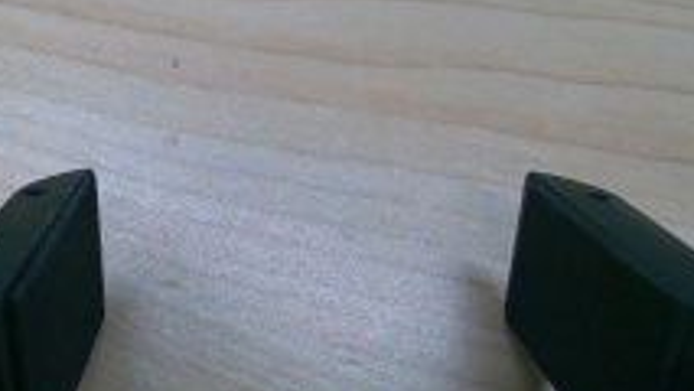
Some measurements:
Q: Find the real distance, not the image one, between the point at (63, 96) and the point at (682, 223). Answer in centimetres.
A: 10.8 cm
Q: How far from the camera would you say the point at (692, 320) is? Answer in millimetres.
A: 69 mm
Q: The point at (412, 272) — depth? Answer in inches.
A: 4.5 in
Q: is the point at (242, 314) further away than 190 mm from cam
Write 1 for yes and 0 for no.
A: 0
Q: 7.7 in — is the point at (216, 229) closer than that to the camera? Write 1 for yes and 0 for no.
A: 1
